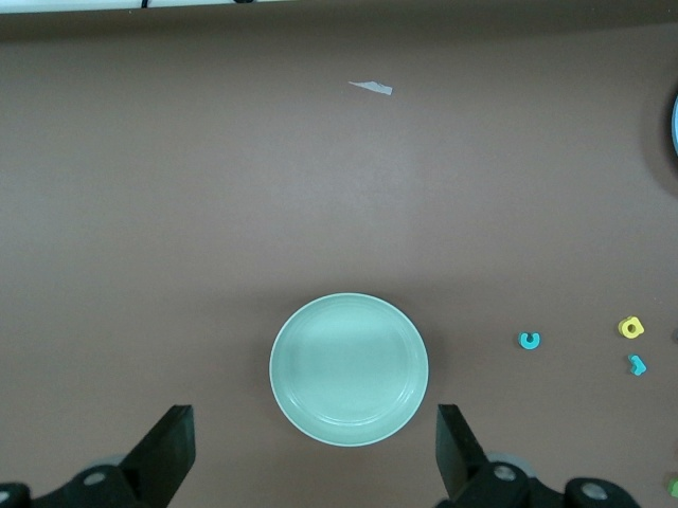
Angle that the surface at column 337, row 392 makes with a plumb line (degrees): 89
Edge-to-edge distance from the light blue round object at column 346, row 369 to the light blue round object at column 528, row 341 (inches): 5
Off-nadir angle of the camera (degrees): 4
